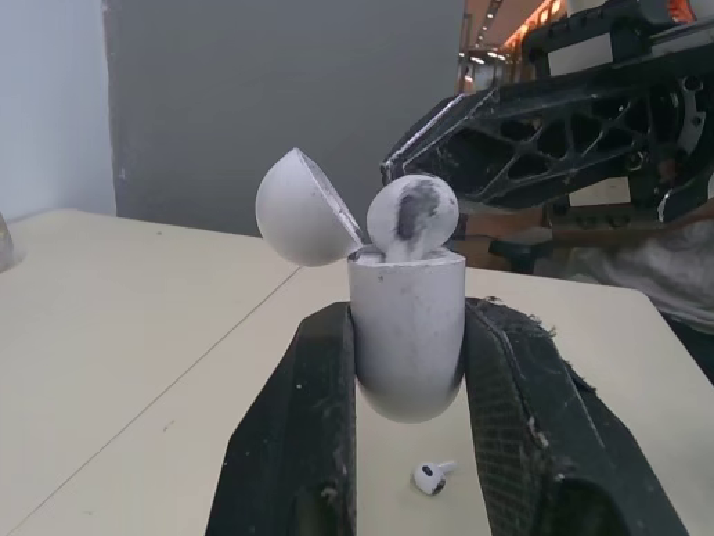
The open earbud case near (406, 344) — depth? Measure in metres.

The open earbud case near (406, 344) sits about 0.086 m away.

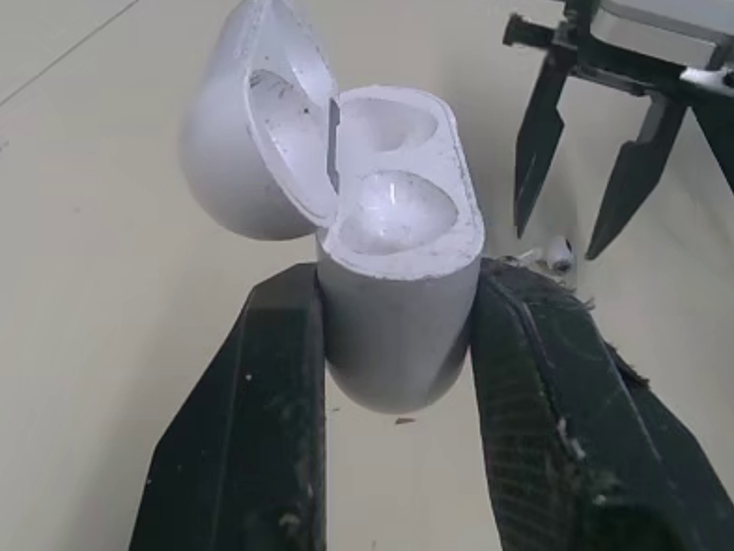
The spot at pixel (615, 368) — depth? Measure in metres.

The spot at pixel (615, 368) sits about 0.071 m away.

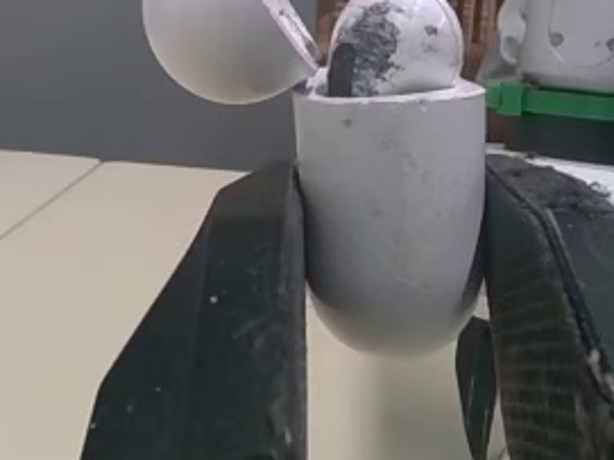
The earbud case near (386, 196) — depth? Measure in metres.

The earbud case near (386, 196) sits about 0.087 m away.

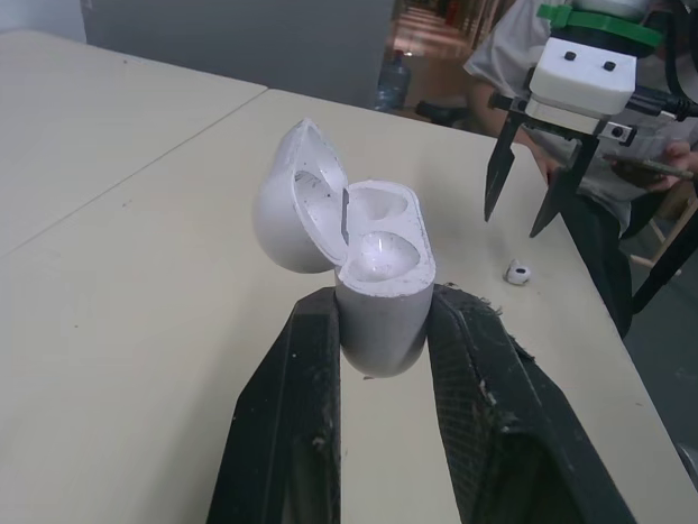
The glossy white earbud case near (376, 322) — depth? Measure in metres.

The glossy white earbud case near (376, 322) sits about 0.083 m away.

